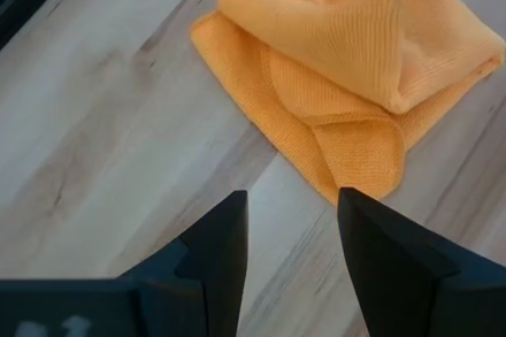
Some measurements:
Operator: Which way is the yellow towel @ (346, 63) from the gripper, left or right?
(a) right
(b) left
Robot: a
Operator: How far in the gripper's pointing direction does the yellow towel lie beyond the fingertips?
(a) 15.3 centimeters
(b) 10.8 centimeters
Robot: b
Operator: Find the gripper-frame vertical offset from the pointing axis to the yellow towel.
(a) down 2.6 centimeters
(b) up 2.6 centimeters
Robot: b
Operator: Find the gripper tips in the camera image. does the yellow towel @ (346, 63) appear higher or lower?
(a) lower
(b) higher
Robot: b
